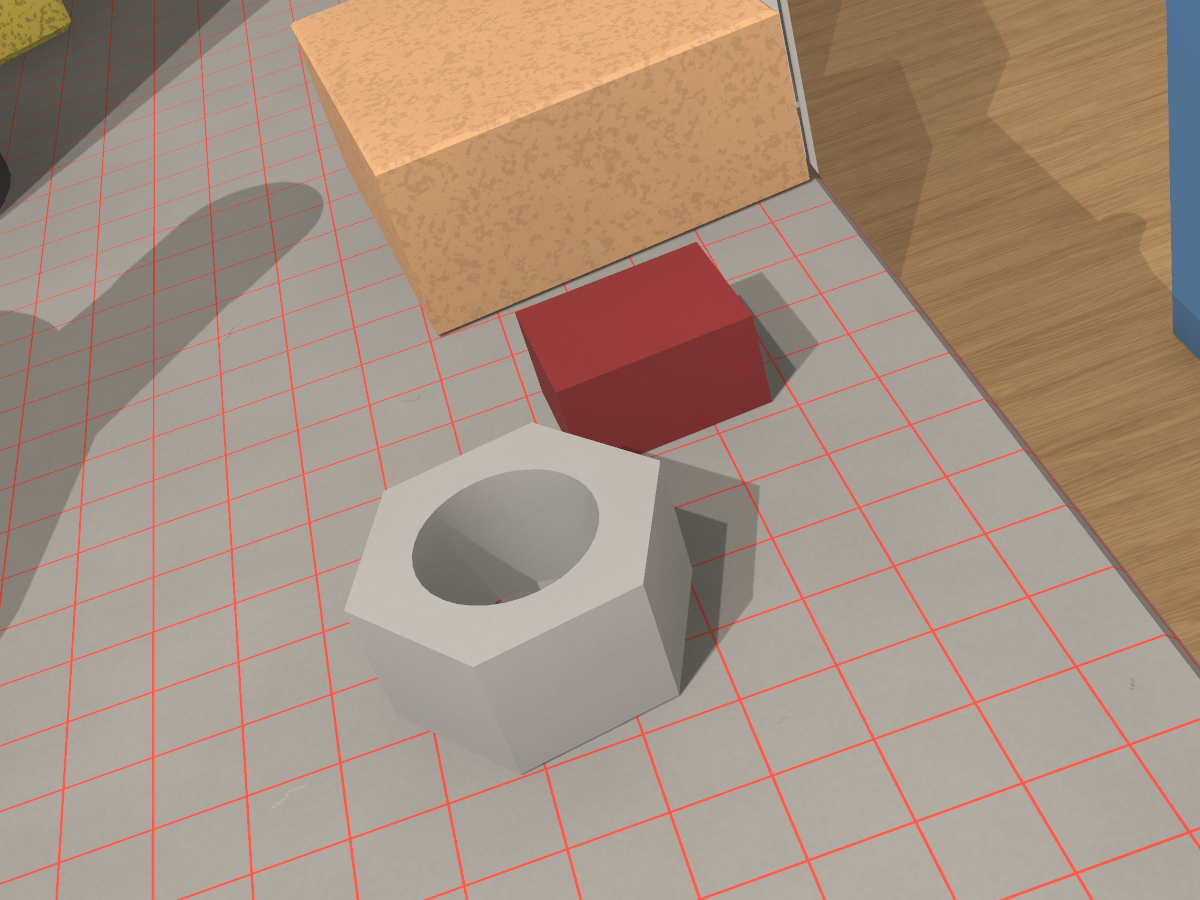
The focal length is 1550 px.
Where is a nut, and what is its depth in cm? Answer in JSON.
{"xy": [544, 641], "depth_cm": 18.2}
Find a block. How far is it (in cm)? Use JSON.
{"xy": [647, 353], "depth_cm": 22.6}
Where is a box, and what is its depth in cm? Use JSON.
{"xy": [549, 132], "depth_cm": 25.9}
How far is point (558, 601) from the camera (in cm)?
18.5
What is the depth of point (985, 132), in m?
1.907
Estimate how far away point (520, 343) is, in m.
0.266
